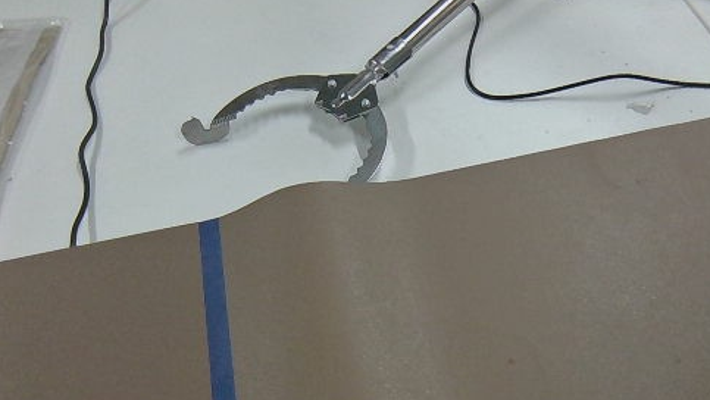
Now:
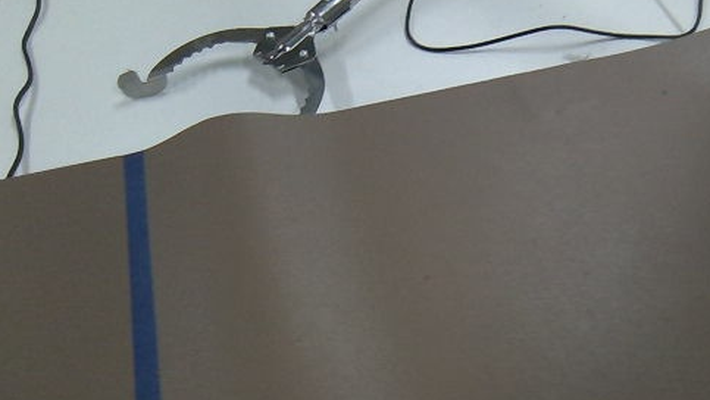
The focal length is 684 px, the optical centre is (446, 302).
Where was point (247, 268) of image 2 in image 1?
[326, 347]
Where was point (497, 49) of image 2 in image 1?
[559, 97]
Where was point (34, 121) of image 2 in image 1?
[99, 167]
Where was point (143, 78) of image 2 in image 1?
[206, 125]
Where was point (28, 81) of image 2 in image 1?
[93, 126]
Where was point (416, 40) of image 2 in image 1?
[477, 87]
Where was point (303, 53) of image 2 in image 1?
[365, 102]
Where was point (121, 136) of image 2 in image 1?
[184, 184]
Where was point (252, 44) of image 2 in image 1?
[313, 92]
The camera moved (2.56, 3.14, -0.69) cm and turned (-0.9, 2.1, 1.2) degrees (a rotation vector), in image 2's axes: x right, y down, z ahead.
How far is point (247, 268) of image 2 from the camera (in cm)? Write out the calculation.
Match in image 1: (326, 347)
Lens distortion: small
Without the rotation = (326, 347) rotated by (0.9, -2.1, -1.2) degrees = (301, 339)
Shift in y = 339 - 268 = 71 px
Pixels from centre = 339 - 302 = 37 px
Depth = (focal length × move down - pixels from centre × move ahead) / shift = (684 × 3.14 - 37 × (-0.69)) / 71 = (2147.76 - (-25.53)) / 71 = 2173.29 / 71 = 30.6 cm
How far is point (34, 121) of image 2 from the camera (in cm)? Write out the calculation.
Match in image 1: (99, 167)
Lens distortion: small
Without the rotation = (99, 167) rotated by (0.9, -2.1, -1.2) degrees = (63, 161)
Shift in y = 161 - 121 = 40 px
Pixels from centre = 161 - 302 = -141 px
Depth = (focal length × move down - pixels from centre × move ahead) / shift = (684 × 3.14 - (-141) × (-0.69)) / 40 = (2147.76 - 97.29) / 40 = 2050.47 / 40 = 51.3 cm
